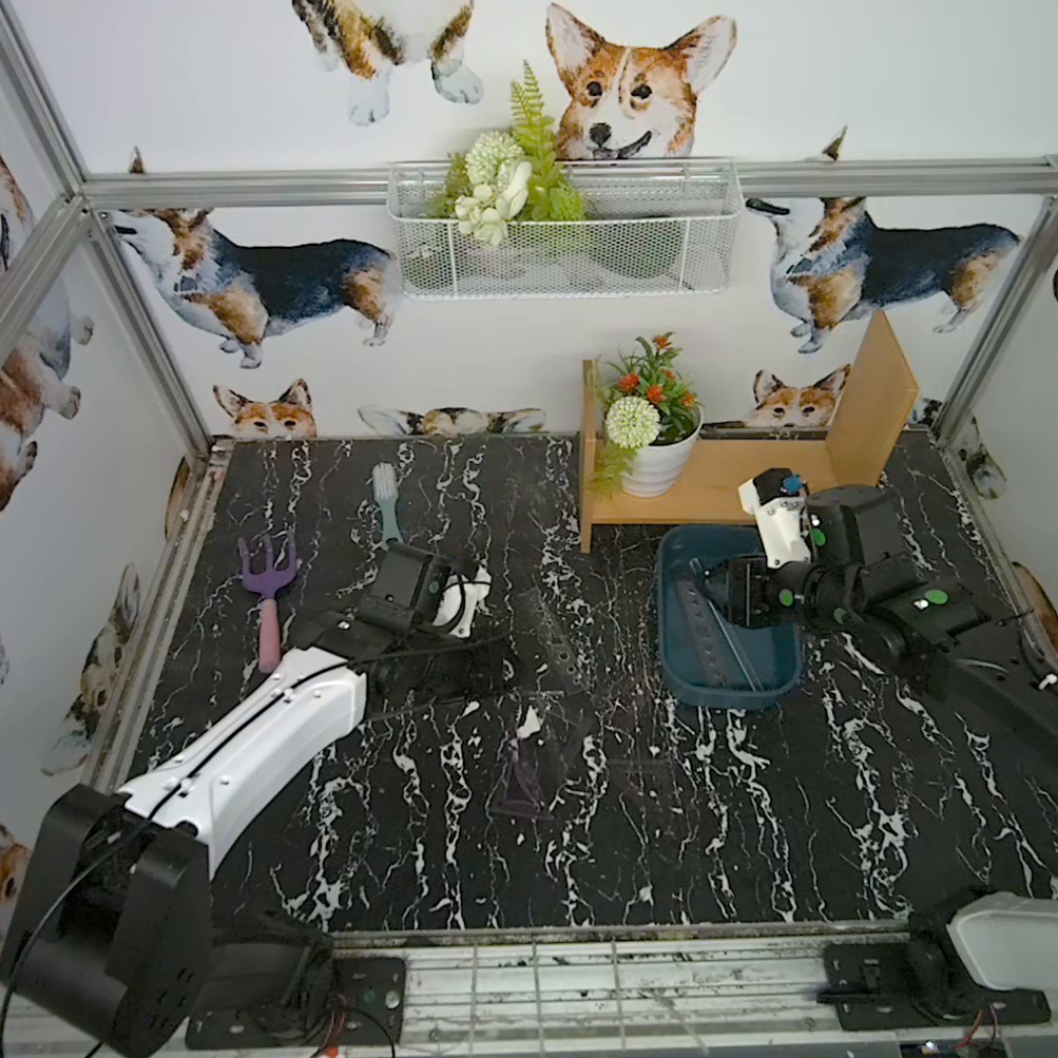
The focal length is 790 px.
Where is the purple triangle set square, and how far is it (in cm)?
(518, 793), 88.5 cm
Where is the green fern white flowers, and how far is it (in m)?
(498, 179), 0.814 m
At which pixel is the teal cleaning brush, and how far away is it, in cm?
(385, 475), 119.0 cm
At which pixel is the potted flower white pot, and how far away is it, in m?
(651, 422), 0.934 m
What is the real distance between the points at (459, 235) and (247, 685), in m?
0.597
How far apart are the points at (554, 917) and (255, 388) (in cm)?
84.0
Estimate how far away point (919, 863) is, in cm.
83.7
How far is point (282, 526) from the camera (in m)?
1.138
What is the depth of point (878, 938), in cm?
79.4
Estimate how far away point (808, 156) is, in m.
0.955
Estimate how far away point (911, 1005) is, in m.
0.742
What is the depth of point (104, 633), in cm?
100.5
